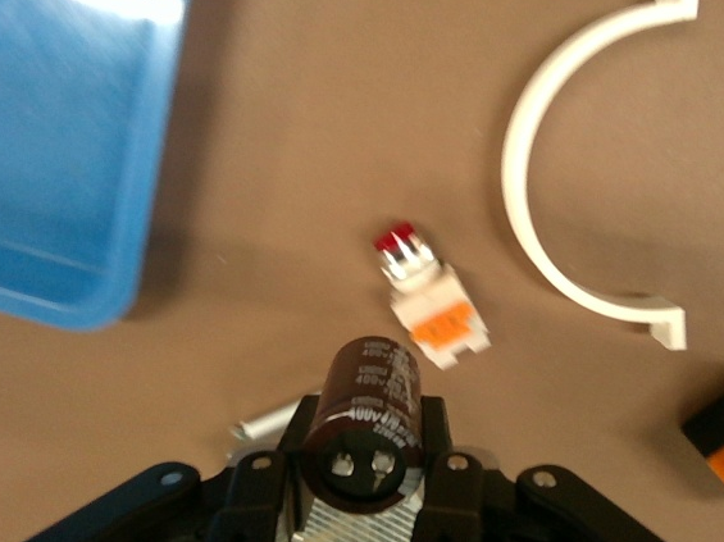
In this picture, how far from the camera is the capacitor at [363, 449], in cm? The capacitor at [363, 449] sits about 11.8 centimetres away.
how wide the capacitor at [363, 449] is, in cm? I'd put it at 2.7 centimetres.
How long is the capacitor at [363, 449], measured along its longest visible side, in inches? It's 2.0 inches long.
